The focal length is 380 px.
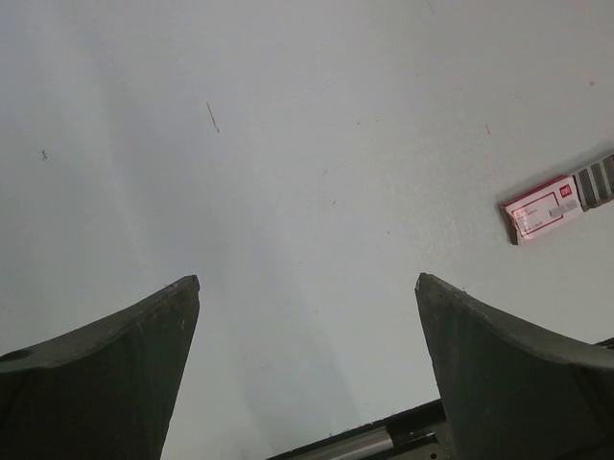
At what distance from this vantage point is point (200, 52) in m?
0.298

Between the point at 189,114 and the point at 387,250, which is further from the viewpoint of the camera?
the point at 387,250

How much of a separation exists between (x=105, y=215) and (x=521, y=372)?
12.33 inches

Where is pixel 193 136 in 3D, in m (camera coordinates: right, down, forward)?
(-0.095, -0.078, 0.305)

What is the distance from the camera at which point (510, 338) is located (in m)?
0.086

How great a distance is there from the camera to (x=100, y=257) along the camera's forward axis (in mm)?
310

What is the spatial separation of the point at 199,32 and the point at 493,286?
33.7 cm

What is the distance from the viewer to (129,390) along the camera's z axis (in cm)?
9.3

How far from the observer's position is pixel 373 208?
1.080 ft

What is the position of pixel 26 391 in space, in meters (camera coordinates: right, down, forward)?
(-0.047, 0.026, 0.062)

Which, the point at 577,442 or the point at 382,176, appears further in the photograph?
the point at 382,176

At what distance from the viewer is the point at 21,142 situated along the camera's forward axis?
0.957 ft

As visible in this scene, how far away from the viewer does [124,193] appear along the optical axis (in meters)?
0.305

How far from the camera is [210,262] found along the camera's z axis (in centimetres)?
32.1

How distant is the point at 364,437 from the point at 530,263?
8.99 inches

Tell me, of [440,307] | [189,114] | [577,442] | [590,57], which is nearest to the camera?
[577,442]

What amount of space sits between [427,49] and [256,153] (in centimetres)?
16.8

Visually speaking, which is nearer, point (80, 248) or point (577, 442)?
point (577, 442)

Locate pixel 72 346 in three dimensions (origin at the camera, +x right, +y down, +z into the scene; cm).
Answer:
(-5.1, 2.5, 8.1)

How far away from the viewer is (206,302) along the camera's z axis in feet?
1.067

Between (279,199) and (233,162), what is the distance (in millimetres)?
49

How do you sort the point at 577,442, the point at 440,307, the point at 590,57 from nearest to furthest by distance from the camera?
the point at 577,442, the point at 440,307, the point at 590,57

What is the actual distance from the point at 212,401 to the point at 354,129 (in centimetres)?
27.1
